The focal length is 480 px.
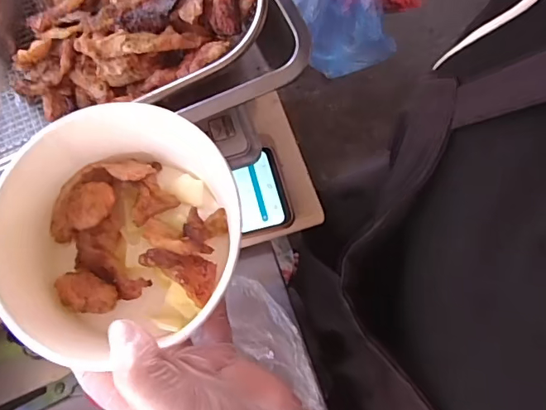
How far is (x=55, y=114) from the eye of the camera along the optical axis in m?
0.348

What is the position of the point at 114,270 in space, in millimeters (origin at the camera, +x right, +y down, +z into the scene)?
(-101, 40, 294)

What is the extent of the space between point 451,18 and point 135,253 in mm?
1732

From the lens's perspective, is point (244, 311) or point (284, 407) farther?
point (244, 311)

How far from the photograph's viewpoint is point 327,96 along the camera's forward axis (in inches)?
57.27

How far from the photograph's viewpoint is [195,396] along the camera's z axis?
0.219 metres

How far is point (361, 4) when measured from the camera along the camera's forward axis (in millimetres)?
1017

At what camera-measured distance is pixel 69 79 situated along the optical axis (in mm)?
354

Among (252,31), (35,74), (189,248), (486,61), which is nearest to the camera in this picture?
(486,61)

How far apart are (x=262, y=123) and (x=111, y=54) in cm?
16.3

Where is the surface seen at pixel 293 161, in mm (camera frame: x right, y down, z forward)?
(17, -43, 448)

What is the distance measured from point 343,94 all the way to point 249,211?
1110 mm

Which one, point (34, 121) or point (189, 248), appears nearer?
point (189, 248)

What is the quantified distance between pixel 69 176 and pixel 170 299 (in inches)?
4.05

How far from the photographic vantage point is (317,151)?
55.61 inches

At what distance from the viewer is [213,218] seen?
11.88 inches

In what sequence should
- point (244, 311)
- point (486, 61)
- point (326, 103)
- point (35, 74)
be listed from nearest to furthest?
point (486, 61) < point (35, 74) < point (244, 311) < point (326, 103)

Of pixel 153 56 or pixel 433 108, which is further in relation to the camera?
pixel 153 56

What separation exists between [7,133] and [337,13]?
896 millimetres

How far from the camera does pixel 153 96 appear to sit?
306 millimetres

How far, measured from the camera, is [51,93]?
350 mm

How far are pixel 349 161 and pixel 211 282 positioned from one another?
1.222m

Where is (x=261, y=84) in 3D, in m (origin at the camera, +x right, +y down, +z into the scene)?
(-0.010, -0.088, 0.339)
